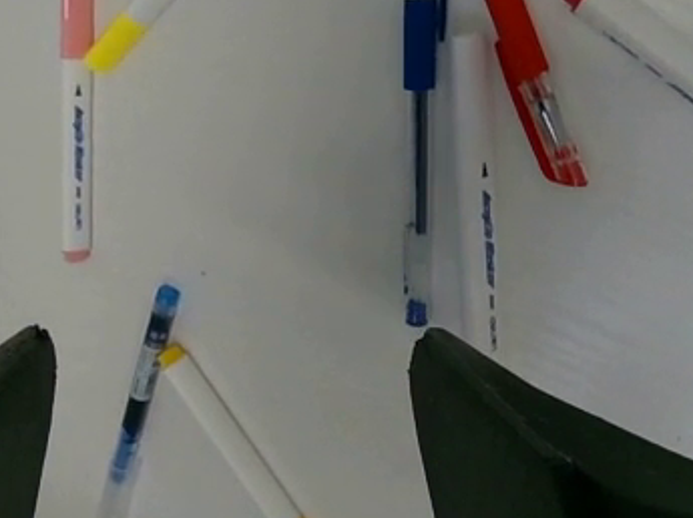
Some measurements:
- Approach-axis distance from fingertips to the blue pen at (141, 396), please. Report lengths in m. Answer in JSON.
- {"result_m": 0.10}
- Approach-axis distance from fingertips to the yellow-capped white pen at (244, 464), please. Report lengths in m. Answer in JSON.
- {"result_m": 0.07}
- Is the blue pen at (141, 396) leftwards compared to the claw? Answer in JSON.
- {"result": true}
